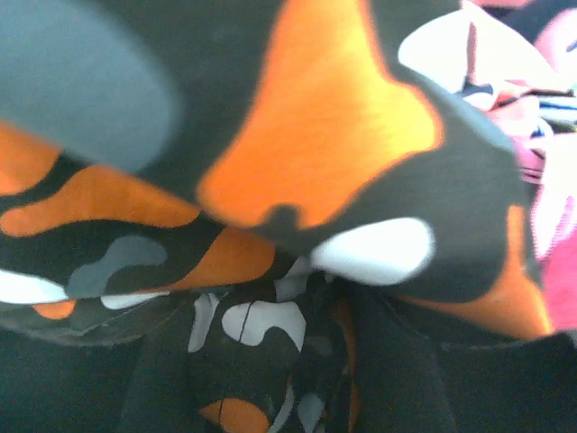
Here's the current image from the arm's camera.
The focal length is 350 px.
Along the camera's viewing axis, the spot at pixel 209,337 is 10.4 centimeters out.
The spot at pixel 150,417 appears at a camera distance of 7.1 centimeters.
The estimated depth of the spot at pixel 399,169 from the camera is 6.3 centimeters.
The spot at pixel 399,169 and the spot at pixel 209,337 are 7.4 centimeters apart.
Out of the spot at pixel 95,350 and the spot at pixel 185,327, closest to the camera is the spot at pixel 95,350.
Measured from the camera, the spot at pixel 451,207 is 6.7 centimeters away.
